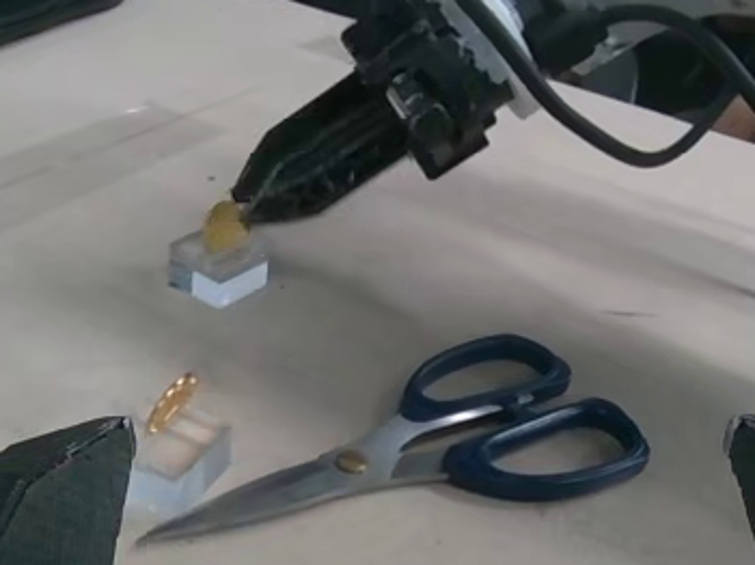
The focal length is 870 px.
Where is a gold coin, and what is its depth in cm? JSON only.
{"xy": [177, 395], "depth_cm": 26.5}
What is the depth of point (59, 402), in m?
0.283
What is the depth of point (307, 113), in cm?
32.2
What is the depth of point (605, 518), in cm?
27.5
